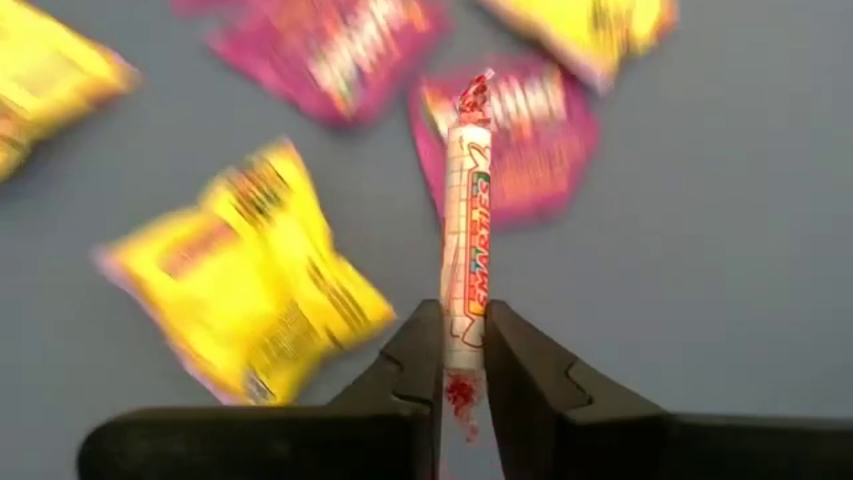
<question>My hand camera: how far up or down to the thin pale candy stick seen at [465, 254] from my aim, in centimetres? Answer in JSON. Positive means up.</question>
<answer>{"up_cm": 1.6}</answer>
